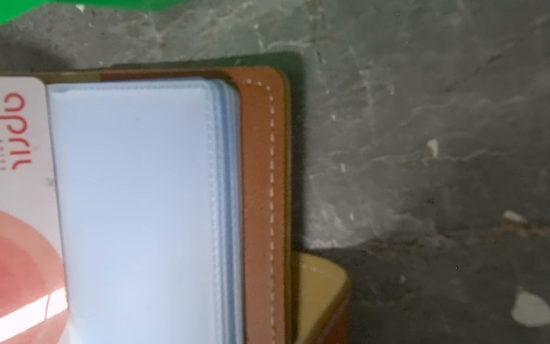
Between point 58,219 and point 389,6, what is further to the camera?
point 58,219

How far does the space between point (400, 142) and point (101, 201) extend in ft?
0.255

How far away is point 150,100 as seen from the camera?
0.097 meters

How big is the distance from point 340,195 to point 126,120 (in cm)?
5.5

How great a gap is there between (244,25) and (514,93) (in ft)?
0.207

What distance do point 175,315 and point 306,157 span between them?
0.049 meters

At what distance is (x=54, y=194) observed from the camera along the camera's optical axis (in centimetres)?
11.6

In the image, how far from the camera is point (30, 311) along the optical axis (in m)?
0.120

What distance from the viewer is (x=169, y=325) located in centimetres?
10.5

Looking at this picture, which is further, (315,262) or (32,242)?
(32,242)

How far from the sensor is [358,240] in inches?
3.57

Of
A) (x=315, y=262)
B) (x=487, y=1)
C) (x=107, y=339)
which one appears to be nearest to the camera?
(x=487, y=1)

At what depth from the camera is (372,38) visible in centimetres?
8.4

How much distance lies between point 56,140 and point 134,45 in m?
0.031

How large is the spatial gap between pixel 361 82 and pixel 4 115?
0.094 metres

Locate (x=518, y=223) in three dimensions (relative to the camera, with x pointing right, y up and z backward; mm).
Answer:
(50, -10, -75)

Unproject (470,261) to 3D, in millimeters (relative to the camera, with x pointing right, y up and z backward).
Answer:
(42, -18, -80)

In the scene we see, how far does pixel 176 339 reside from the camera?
104 mm

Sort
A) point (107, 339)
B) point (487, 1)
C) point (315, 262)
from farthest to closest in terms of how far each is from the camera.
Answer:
point (107, 339)
point (315, 262)
point (487, 1)

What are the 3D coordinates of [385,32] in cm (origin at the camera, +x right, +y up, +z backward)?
(2.4, 2.9, -8.2)

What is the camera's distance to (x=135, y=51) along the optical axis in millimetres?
113

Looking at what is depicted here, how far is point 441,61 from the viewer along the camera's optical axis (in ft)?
0.256

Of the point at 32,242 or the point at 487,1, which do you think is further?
the point at 32,242
